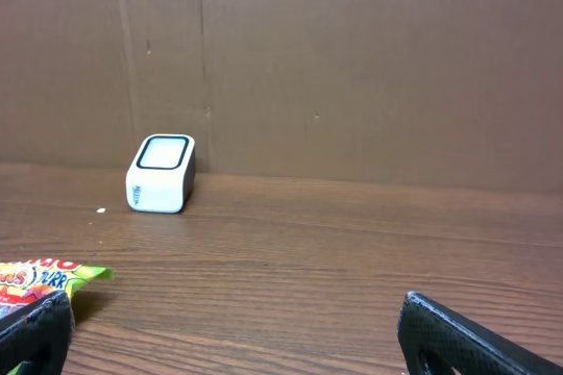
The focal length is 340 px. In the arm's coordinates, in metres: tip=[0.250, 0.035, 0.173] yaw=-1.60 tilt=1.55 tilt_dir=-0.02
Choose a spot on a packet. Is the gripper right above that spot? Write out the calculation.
Packet: pixel (10, 284)
Where the gripper would land: below the picture
Error right in the picture ≈ -0.210 m
Error up in the picture ≈ 0.167 m
Picture right, in the arm's axes = (cos(yaw), sin(yaw)) = (cos(-1.60), sin(-1.60)) = (-0.029, -1.000)
Picture up, in the arm's axes = (-sin(yaw), cos(yaw)) = (1.000, -0.029)
Move = error right × picture right + error up × picture up = -0.210 × (-0.029, -1.000) + 0.167 × (1.000, -0.029) = (0.173, 0.205) m
Target = tip + move = (0.250, 0.035) + (0.173, 0.205) = (0.423, 0.240) m
Length of the move = √(0.173² + 0.205²) = 0.268 m
Lined up (within 0.02 m)? 0.268 ≥ 0.02, so no
